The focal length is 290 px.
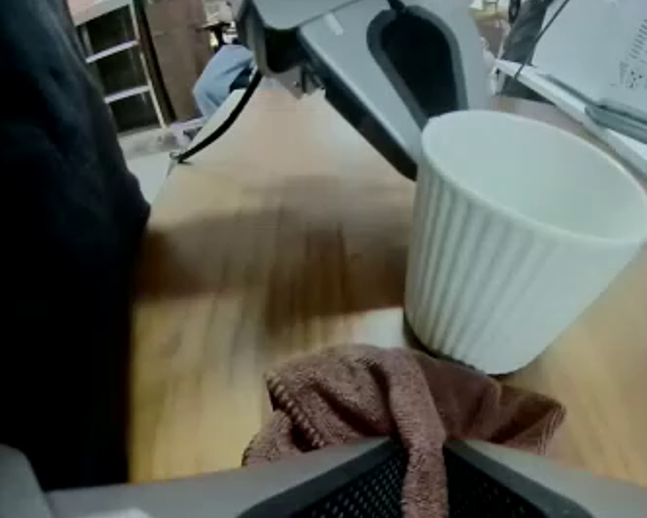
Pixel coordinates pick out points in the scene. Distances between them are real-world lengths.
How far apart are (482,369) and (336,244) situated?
0.12 metres

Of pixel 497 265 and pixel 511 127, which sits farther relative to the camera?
pixel 511 127

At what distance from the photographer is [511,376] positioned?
0.12 metres

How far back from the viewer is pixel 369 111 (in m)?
0.14

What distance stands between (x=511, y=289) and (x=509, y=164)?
7.2 centimetres

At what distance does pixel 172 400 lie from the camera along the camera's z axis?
0.14 m

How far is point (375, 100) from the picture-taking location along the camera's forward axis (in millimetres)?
136

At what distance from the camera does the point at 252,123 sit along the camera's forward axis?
36.3 cm

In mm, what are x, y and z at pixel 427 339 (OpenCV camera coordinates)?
(50, 40, 134)

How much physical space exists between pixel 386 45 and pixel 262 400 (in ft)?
0.66

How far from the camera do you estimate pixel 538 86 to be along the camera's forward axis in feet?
1.64

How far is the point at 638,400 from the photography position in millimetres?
92

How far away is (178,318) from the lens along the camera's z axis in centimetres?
17.5

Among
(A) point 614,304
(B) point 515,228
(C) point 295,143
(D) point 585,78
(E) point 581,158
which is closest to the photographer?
(B) point 515,228

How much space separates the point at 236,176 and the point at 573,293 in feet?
0.89

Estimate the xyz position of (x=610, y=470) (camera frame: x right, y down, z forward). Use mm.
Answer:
(134, 106, 75)

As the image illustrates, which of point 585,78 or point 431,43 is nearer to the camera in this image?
point 431,43
